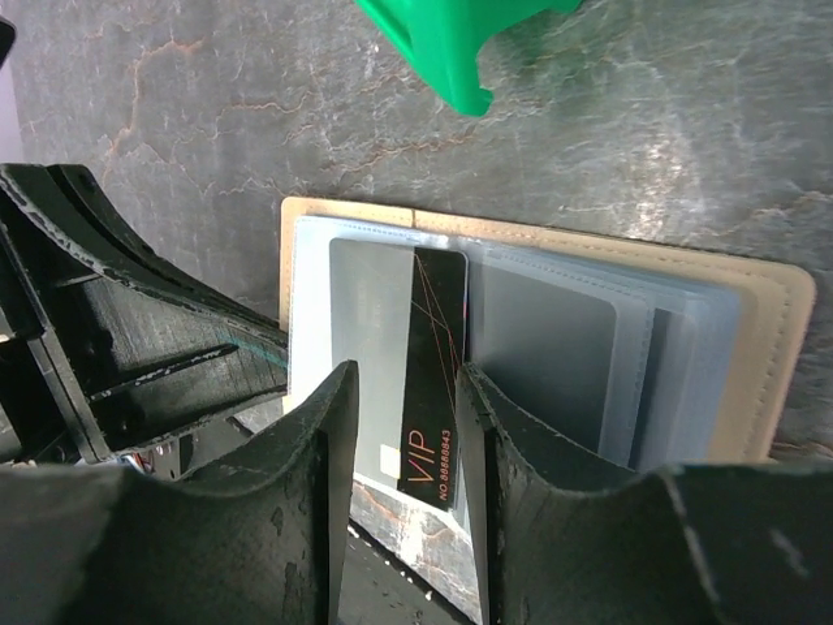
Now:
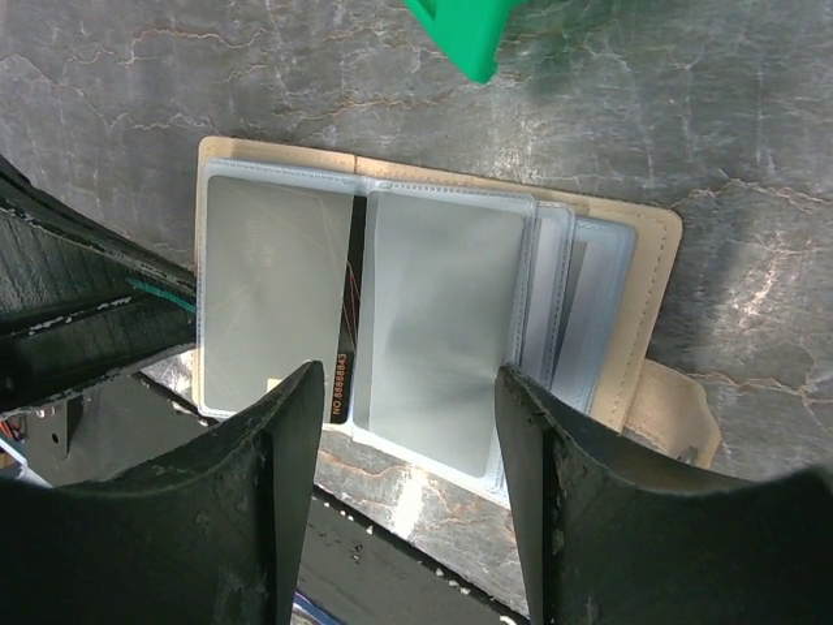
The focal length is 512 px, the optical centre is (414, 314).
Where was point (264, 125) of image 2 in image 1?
[315, 181]
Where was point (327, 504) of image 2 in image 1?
[387, 562]
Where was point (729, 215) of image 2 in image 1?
[808, 238]
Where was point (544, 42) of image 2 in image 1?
[563, 61]
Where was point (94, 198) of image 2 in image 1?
[194, 258]
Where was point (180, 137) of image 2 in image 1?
[252, 199]
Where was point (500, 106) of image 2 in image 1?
[523, 136]
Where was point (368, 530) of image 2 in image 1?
[427, 596]
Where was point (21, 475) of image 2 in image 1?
hidden
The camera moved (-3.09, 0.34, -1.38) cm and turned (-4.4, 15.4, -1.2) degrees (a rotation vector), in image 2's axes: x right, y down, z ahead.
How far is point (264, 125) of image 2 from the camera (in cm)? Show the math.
In image 1: (315, 181)
Lens distortion: small
Corrected for the turn = (315, 181) rotated by (4.4, -15.4, 1.2) degrees = (159, 119)
Parallax in x = 159 - 264 = -105 px
Pixels from centre = 159 - 414 = -255 px
Depth = (focal length * move right - pixels from centre * move ahead) / parallax = (512 * (-3.09) - (-255) * (-1.38)) / (-105) = (-1582.08 - 351.9) / (-105) = -1933.98 / (-105) = 18.4 cm
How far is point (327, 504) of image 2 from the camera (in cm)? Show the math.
In image 1: (387, 562)
Lens distortion: small
Corrected for the turn = (387, 562) rotated by (4.4, -15.4, 1.2) degrees = (242, 524)
Parallax in x = 242 - 327 = -85 px
Pixels from centre = 242 - 414 = -172 px
Depth = (focal length * move right - pixels from centre * move ahead) / parallax = (512 * (-3.09) - (-172) * (-1.38)) / (-85) = (-1582.08 - 237.36) / (-85) = -1819.44 / (-85) = 21.4 cm
